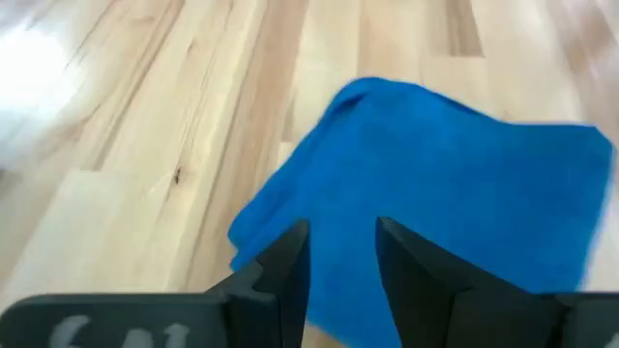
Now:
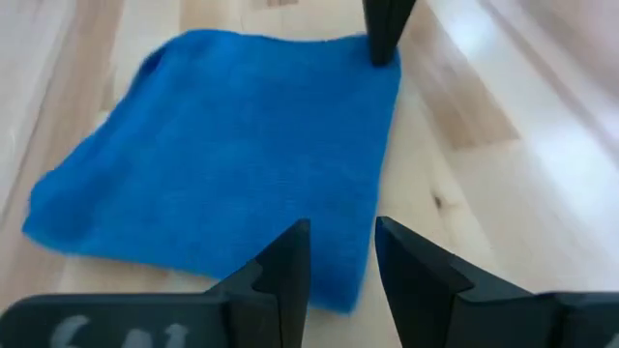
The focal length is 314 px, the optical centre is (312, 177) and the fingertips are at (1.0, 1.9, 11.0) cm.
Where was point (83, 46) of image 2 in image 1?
[267, 63]
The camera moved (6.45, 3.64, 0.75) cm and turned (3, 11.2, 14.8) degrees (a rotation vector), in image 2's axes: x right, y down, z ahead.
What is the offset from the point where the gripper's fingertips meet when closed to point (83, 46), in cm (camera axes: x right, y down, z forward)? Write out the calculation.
Same point in image 1: (267, 63)
Lens distortion: small
Corrected for the turn = (267, 63) rotated by (-3, -11.2, -14.8) degrees = (176, 99)
Parallax in x = 176 - 83 = 93 px
Pixels from centre = 176 - 312 = -136 px
Depth = (focal length · move right - pixels from centre · move ahead) / parallax = (314 · 6.45 - (-136) · 0.75) / 93 = (2025.3 - (-102)) / 93 = 2127.3 / 93 = 22.9 cm
Right of the camera ≈ -16.9 cm
Down from the camera ≈ -9.7 cm
From the fingertips = (right, down, depth) - fingertips = (-16.9, -9.7, 22.9) - (1.0, 1.9, 11.0) = (-17.9, -11.6, 11.9) cm
Is that point where the fingertips would close? no
